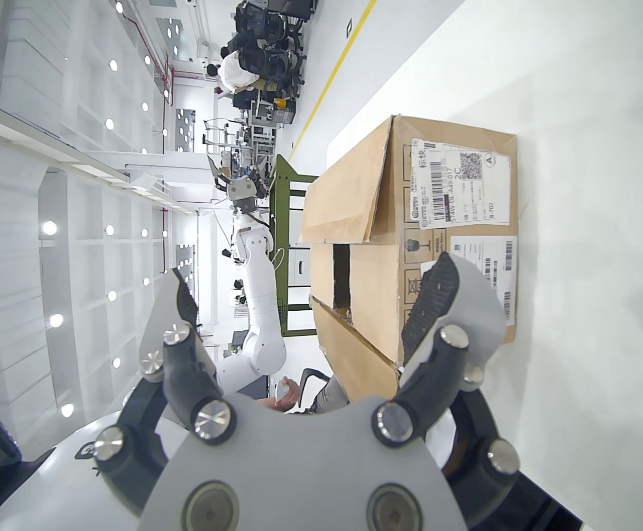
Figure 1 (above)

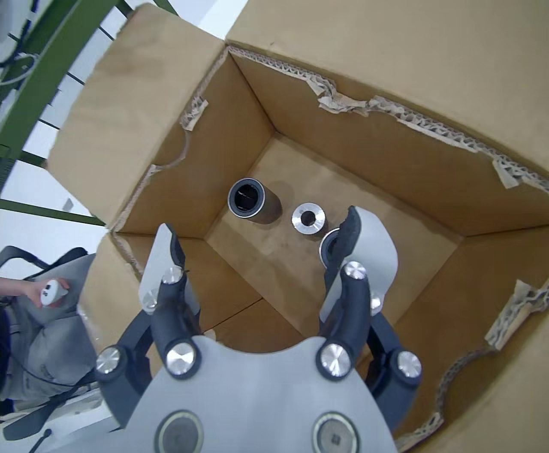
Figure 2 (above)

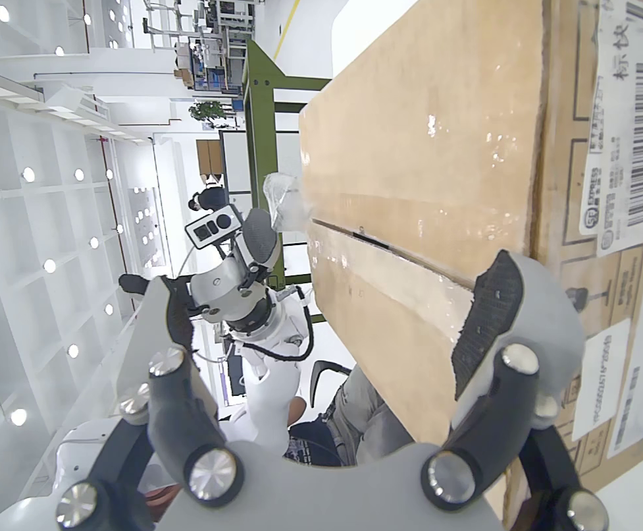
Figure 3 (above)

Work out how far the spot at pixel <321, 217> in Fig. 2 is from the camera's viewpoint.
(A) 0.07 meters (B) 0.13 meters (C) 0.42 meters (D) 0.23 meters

D

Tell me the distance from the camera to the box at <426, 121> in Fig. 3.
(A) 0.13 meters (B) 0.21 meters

A

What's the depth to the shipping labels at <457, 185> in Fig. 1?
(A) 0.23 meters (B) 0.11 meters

A

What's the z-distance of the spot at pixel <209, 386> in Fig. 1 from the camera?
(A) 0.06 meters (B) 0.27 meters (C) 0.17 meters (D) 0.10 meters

A

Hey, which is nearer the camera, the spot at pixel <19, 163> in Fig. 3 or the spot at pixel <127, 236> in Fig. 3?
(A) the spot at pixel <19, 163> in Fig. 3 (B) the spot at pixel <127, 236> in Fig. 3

A

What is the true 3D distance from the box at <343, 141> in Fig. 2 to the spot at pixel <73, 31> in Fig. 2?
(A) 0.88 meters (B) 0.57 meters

B

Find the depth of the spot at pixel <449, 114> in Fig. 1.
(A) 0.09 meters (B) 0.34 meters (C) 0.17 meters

B

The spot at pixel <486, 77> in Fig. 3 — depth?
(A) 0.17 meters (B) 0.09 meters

B

